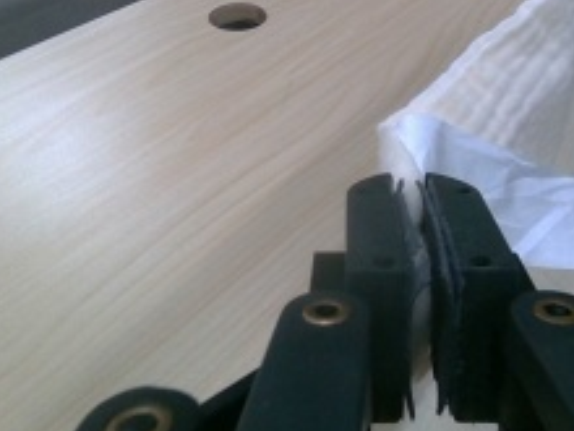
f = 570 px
Of the white tag located at x=533, y=202 and the spot at x=1, y=249, the one nearer the lens is the white tag located at x=533, y=202.
Of the spot at x=155, y=259 and the spot at x=481, y=155, the one nearer the lens is the spot at x=481, y=155.
Of the spot at x=400, y=314 and the spot at x=298, y=199, the one nearer the lens is the spot at x=400, y=314.
Of the spot at x=457, y=90 and the spot at x=264, y=390, the one nearer the lens is the spot at x=264, y=390.
The distance separating the spot at x=155, y=259 and the white tag located at x=533, y=202 is roughly 21.5 centimeters.
